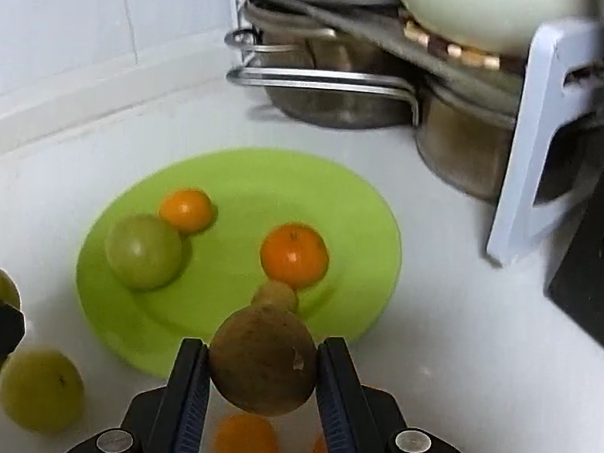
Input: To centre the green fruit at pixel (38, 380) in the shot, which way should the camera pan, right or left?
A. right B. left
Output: B
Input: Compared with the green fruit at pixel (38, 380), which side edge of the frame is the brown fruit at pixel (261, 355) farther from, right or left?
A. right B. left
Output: B
